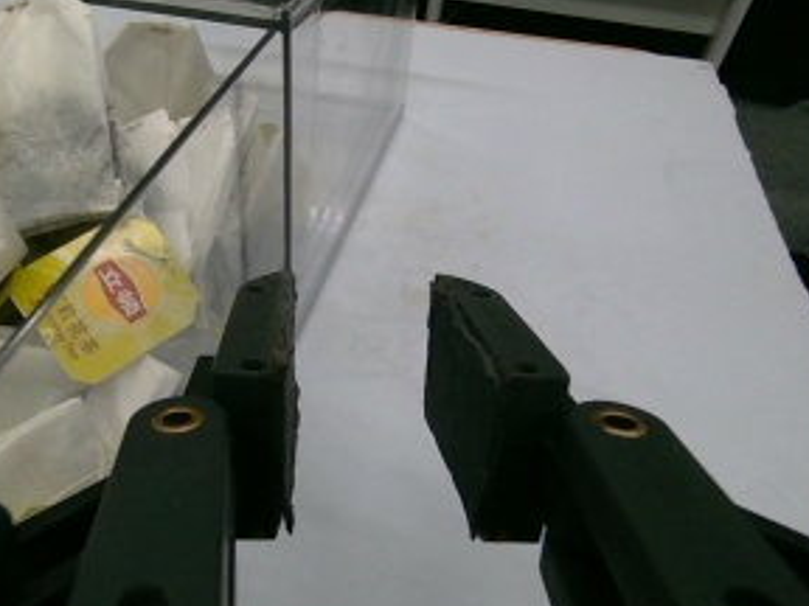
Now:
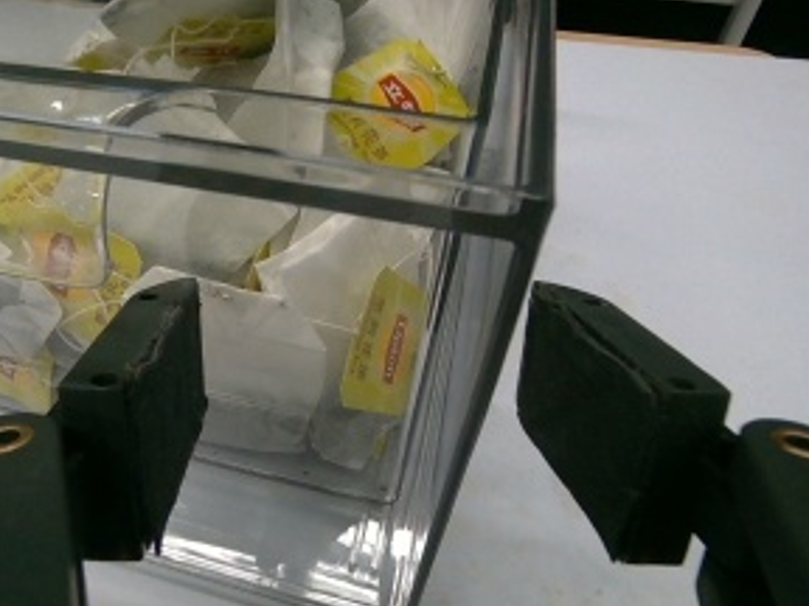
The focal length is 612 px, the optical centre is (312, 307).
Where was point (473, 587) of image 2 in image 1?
[338, 336]
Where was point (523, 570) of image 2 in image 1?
[372, 330]
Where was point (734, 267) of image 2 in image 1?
[565, 184]
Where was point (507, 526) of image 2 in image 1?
[367, 309]
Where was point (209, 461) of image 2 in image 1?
hidden
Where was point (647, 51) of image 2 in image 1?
[551, 45]
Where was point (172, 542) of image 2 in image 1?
hidden
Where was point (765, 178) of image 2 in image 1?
[610, 132]
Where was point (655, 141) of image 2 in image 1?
[537, 105]
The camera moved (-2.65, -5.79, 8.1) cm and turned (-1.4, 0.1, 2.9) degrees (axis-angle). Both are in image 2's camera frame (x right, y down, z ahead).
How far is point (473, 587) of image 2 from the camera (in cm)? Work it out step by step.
Same point in image 1: (338, 336)
Lens distortion: small
Corrected for the turn = (338, 336) rotated by (1.4, -0.1, -2.9) degrees = (338, 320)
Disparity in y = 320 - 587 = -267 px
Pixels from centre = 320 - 307 = 13 px
Depth = (focal length * move down - pixels from centre * move ahead) / disparity = (612 * (-5.79) - 13 * 8.1) / (-267) = (-3543.48 - 105.3) / (-267) = -3648.78 / (-267) = 13.7 cm
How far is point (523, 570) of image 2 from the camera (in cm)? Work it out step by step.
Same point in image 1: (372, 330)
Lens distortion: small
Corrected for the turn = (372, 330) rotated by (1.4, -0.1, -2.9) degrees = (372, 312)
Disparity in y = 312 - 570 = -258 px
Pixels from centre = 312 - 307 = 5 px
Depth = (focal length * move down - pixels from centre * move ahead) / disparity = (612 * (-5.79) - 5 * 8.1) / (-258) = (-3543.48 - 40.5) / (-258) = -3583.98 / (-258) = 13.9 cm
